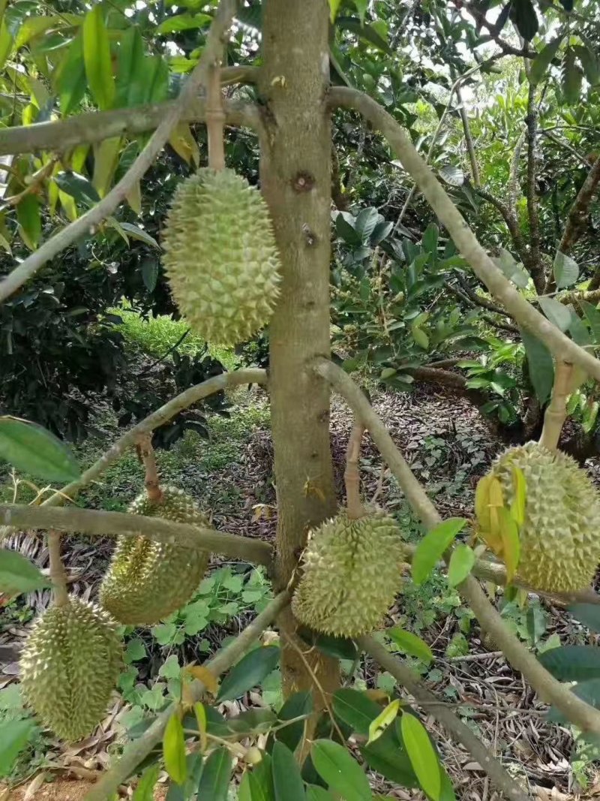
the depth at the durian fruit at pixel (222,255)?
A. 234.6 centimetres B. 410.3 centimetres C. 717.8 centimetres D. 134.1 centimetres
D. 134.1 centimetres
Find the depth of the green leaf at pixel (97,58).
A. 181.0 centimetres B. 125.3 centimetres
B. 125.3 centimetres
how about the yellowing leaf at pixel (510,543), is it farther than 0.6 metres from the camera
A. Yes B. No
A. Yes
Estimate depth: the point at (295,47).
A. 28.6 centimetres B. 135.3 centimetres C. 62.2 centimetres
B. 135.3 centimetres
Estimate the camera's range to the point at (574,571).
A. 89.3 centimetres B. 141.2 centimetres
B. 141.2 centimetres
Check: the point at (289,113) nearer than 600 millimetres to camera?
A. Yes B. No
B. No
